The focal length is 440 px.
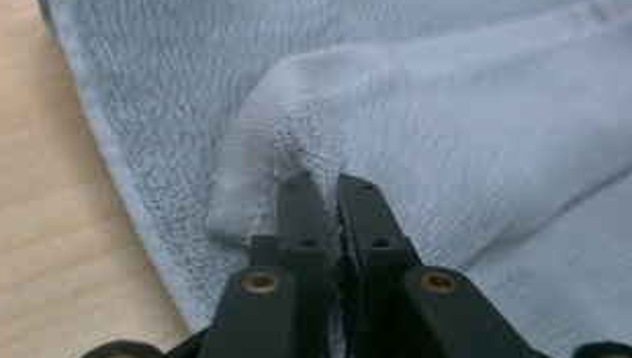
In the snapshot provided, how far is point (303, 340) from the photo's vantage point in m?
0.08

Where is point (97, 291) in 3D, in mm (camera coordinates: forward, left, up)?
(107, 55, -28)

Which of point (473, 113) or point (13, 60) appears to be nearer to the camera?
point (13, 60)

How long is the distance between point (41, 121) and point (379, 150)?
0.10 meters

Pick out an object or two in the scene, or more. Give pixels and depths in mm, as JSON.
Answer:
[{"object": "cloth", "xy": [463, 113], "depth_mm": 170}]

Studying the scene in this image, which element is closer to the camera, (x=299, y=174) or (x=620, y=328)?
(x=299, y=174)

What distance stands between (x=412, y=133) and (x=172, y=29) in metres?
0.09

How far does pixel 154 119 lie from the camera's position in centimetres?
11.8

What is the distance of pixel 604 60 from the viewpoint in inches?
8.67

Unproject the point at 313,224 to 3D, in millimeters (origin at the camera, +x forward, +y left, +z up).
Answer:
(84, 1, -8)

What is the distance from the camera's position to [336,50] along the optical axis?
167 mm

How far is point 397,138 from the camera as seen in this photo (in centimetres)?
14.7

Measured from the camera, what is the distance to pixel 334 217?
0.10 meters

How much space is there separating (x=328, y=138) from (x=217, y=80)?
4.5 cm

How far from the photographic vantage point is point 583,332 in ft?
0.43

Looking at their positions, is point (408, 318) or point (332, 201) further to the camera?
point (332, 201)

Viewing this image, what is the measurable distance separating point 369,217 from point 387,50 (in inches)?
4.38

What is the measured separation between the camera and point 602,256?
0.16 metres
